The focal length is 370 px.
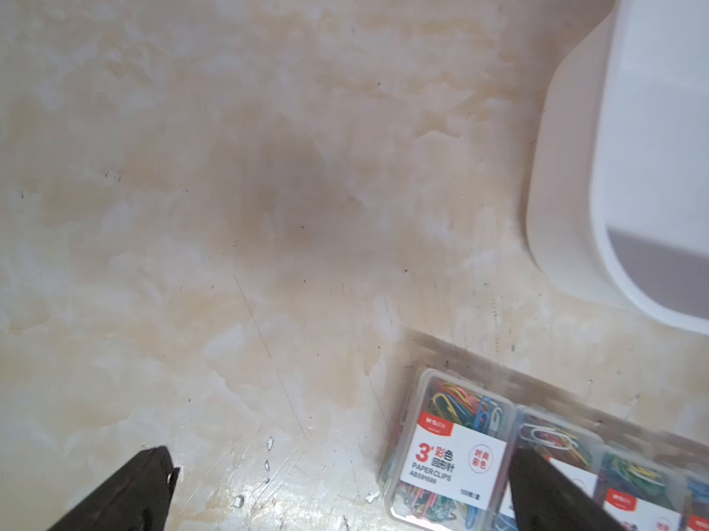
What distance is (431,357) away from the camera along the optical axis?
206 mm

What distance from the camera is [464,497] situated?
18.0 cm

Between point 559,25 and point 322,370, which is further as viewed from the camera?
point 559,25

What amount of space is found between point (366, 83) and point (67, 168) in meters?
0.162

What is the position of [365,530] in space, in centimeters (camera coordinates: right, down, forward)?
(0.5, 13.3, 19.5)

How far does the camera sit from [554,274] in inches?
8.14

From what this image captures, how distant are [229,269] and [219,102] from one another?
0.275ft

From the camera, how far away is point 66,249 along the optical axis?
174 mm

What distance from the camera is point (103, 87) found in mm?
181

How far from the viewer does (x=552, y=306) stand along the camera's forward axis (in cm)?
22.0

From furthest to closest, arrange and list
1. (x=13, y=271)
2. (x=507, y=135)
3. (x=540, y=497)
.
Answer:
(x=507, y=135) > (x=13, y=271) > (x=540, y=497)

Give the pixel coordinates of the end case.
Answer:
[444, 456]

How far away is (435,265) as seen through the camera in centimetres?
20.9

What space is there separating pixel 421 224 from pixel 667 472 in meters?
0.175

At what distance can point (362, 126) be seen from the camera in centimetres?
20.4

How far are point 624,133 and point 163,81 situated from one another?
267mm

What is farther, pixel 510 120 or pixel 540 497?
pixel 510 120

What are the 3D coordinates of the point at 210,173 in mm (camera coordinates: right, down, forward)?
(-76, -46, 188)
